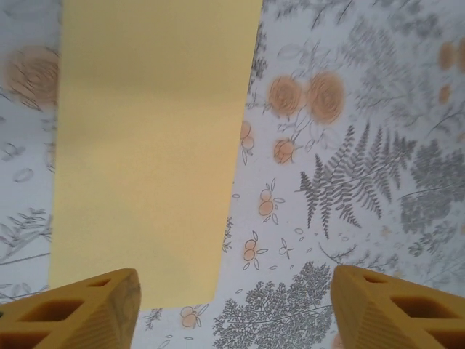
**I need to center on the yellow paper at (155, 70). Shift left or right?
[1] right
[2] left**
[2]

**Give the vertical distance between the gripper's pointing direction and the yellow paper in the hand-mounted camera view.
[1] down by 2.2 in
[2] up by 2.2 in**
[2]

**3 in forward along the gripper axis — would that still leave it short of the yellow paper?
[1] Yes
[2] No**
[1]

